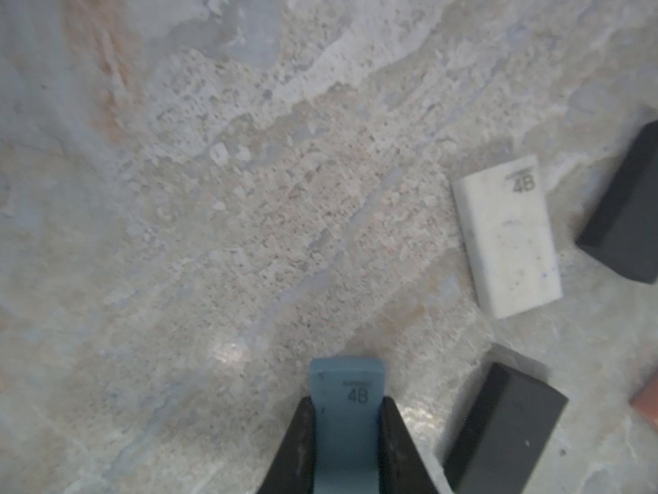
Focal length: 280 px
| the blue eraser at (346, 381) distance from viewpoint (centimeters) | 9.0 |
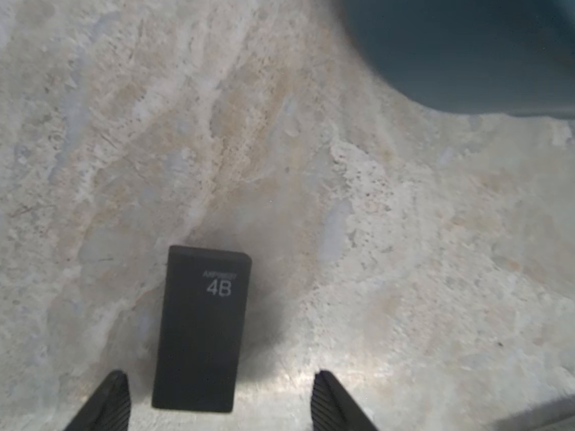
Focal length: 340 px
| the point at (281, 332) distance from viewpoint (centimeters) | 11.7 |
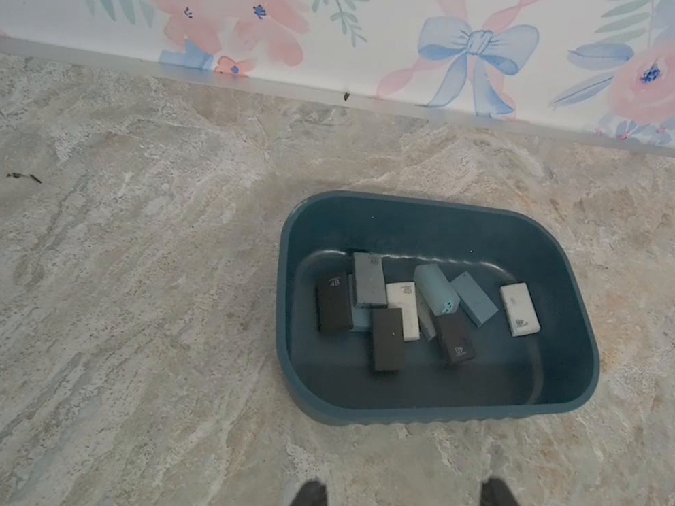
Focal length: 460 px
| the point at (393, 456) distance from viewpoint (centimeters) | 33.5 |
